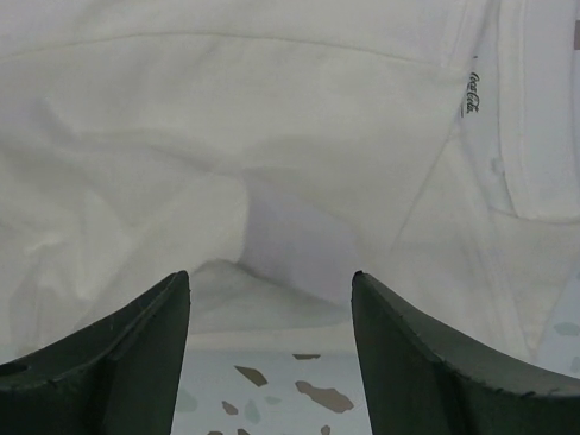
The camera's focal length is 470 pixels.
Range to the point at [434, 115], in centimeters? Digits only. 20.5
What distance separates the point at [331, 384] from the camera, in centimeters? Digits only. 23.8
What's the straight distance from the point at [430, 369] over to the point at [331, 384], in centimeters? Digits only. 17.4
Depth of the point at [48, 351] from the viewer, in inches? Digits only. 3.2
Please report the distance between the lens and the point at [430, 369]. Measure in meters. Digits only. 0.076
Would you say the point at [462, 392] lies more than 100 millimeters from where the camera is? no
